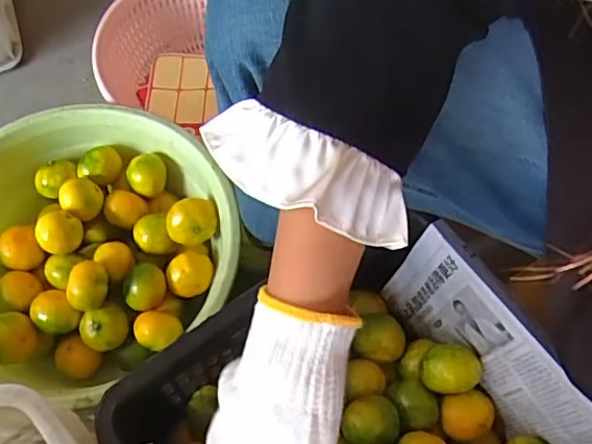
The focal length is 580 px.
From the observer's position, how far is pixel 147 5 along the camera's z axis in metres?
0.871

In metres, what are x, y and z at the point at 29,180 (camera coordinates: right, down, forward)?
(-0.361, -0.056, 0.767)

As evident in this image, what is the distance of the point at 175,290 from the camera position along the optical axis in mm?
708

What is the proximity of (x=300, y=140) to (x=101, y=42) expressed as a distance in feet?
2.075

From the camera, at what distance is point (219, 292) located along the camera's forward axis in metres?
0.639

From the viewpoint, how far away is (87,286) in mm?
643

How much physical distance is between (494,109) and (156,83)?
628 mm

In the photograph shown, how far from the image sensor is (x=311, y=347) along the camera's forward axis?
10.50 inches

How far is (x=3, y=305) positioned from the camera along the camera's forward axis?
66.7cm

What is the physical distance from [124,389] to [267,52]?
0.284 metres

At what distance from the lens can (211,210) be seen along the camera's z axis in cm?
69.4

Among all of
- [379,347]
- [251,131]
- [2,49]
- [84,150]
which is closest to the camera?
[251,131]

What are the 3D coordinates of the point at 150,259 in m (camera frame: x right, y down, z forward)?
(-0.197, 0.050, 0.778)

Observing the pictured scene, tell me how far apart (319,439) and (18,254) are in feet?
1.834

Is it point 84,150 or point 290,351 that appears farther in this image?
point 84,150

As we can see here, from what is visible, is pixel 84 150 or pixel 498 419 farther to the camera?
pixel 84 150

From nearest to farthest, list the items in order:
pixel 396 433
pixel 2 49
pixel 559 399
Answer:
pixel 559 399, pixel 396 433, pixel 2 49

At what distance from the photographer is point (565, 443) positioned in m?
0.518

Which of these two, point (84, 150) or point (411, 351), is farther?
point (84, 150)

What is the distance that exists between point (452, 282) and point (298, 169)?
30.4 cm

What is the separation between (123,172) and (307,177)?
1.777ft

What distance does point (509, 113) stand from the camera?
0.384m

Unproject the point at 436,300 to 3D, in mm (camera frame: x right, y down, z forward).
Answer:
(136, 77, 579)
